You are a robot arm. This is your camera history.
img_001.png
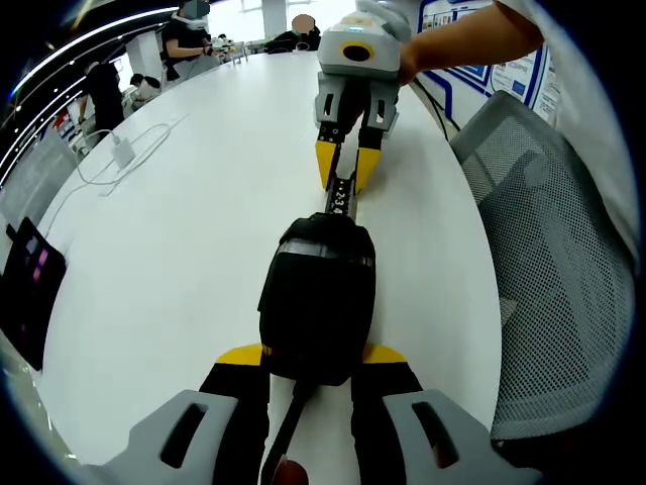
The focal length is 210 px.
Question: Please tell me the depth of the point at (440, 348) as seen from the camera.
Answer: Roughly 134 millimetres

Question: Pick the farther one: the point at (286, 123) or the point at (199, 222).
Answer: The point at (286, 123)

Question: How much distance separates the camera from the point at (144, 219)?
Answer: Roughly 203 millimetres

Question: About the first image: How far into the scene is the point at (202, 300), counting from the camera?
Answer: Roughly 154 millimetres

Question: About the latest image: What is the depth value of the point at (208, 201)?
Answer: Roughly 214 millimetres

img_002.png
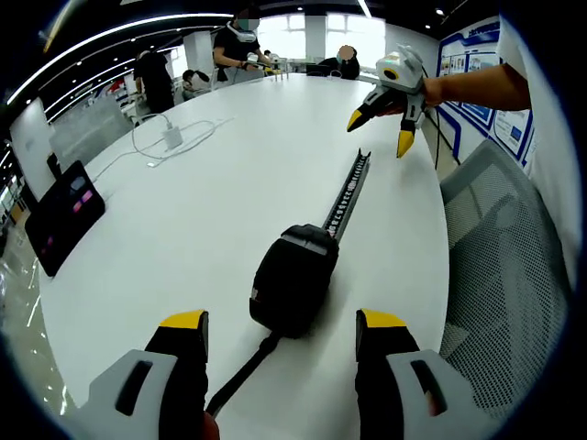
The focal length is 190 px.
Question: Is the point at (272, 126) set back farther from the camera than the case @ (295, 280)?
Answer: Yes

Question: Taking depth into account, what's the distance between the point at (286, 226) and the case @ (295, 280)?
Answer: Roughly 135 millimetres

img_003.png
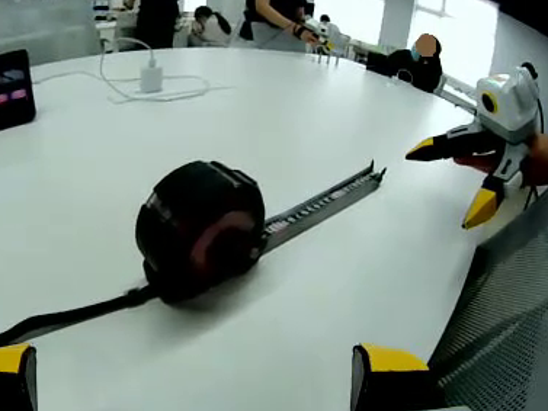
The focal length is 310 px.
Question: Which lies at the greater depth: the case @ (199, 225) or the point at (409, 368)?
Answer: The case @ (199, 225)

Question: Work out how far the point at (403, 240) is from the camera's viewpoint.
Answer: Roughly 317 millimetres

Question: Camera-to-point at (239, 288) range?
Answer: Roughly 221 millimetres

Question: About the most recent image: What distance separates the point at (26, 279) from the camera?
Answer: Roughly 170 millimetres

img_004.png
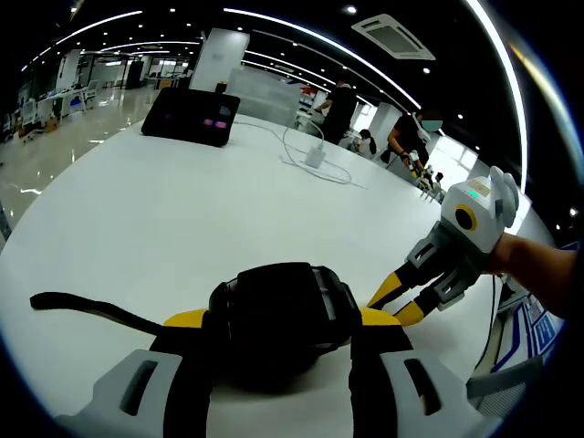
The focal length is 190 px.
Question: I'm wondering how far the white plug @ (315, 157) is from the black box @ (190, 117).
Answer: Roughly 338 millimetres

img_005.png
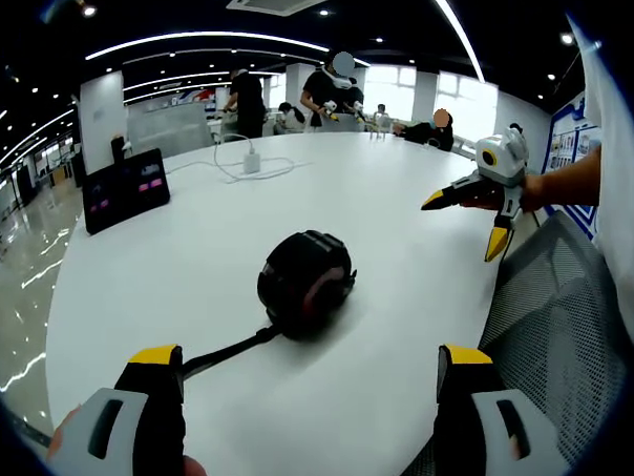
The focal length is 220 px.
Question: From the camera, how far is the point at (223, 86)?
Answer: Roughly 5254 millimetres

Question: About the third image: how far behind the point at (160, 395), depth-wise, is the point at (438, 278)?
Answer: Roughly 136 millimetres

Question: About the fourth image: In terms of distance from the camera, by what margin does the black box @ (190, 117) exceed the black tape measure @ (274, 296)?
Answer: Roughly 289 millimetres

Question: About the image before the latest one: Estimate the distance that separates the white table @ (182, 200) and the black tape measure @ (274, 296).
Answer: Roughly 206 millimetres

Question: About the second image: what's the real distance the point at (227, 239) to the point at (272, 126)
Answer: Roughly 355 millimetres

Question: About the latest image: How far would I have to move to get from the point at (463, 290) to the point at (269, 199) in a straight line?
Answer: Roughly 385 millimetres

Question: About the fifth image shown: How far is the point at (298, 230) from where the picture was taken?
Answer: Roughly 348 millimetres

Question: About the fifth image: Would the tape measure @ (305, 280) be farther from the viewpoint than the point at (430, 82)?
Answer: No

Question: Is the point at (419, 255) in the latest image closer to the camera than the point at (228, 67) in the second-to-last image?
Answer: Yes

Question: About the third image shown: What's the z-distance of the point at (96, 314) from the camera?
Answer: Roughly 167 millimetres

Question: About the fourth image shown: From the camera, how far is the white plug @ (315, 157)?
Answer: Roughly 495 millimetres

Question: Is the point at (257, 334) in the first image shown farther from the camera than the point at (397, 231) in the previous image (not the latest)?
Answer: No

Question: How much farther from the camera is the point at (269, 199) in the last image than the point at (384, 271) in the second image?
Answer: 247 millimetres

